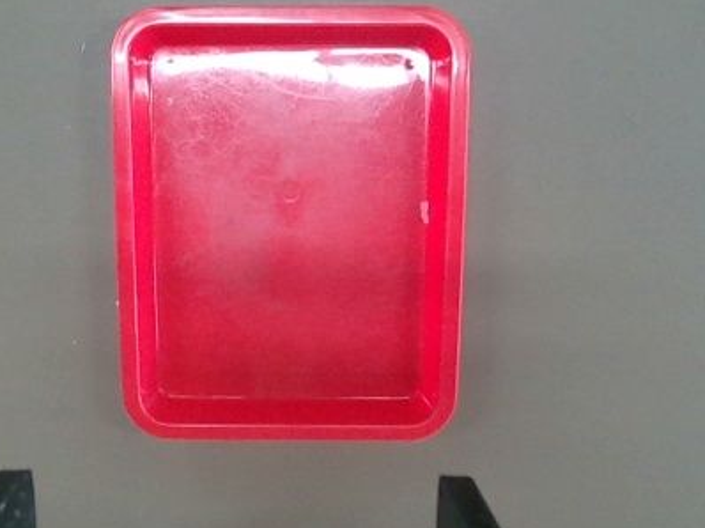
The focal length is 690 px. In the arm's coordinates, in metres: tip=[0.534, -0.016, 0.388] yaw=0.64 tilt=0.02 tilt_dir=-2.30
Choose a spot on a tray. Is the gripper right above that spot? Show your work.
Tray: at (293, 139)
Going straight down, the gripper lands at: (281, 255)
Error right in the image: about 0.010 m
Error up in the image: about 0.092 m
Image right, in the arm's axes = (cos(yaw), sin(yaw)) = (cos(0.64), sin(0.64)) = (0.802, 0.597)
Image up, in the arm's axes = (-sin(yaw), cos(yaw)) = (-0.597, 0.802)
Move = error right * image right + error up * image up = 0.010 * (0.802, 0.597) + 0.092 * (-0.597, 0.802) = (-0.047, 0.080) m
New position = tip + move = (0.534, -0.016) + (-0.047, 0.080) = (0.487, 0.064) m
Distance to move = sqrt((-0.047)^2 + 0.080^2) = 0.093 m
Lined up (within 0.02 m)? 0.093 >= 0.02, so no
